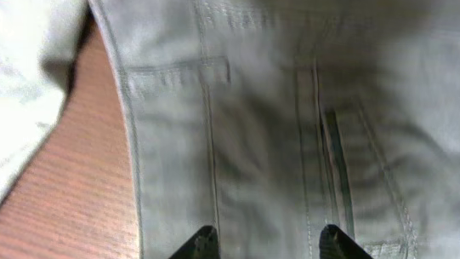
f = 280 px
> gripper to the grey cloth near [331, 106] move?? left right up down fwd back
Measure in m.
Right: 0.031 m, then up: 0.028 m, then forward: 0.059 m
